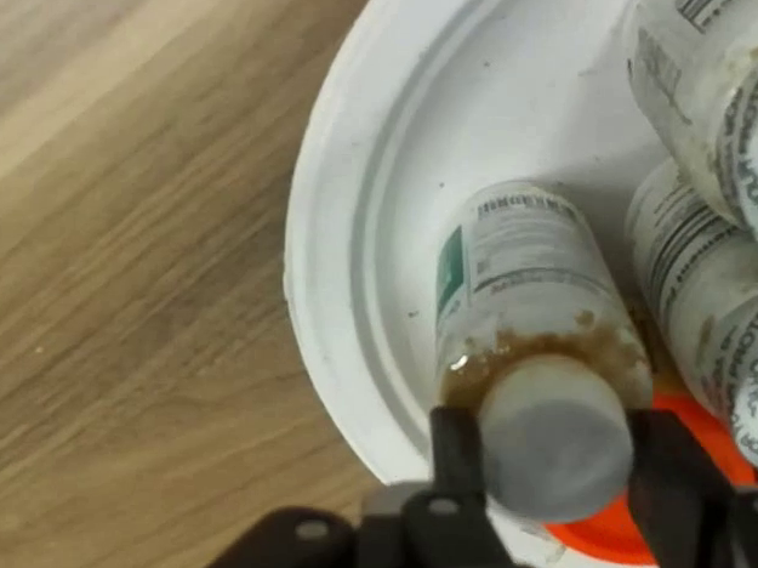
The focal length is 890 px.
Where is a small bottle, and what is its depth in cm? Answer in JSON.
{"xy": [543, 362], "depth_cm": 16.1}
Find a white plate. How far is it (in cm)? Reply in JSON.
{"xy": [473, 95], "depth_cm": 21.3}
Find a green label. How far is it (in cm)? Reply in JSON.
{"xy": [452, 256], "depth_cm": 21.2}
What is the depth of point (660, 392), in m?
0.200
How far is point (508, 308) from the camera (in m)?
0.172
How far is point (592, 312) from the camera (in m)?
0.170
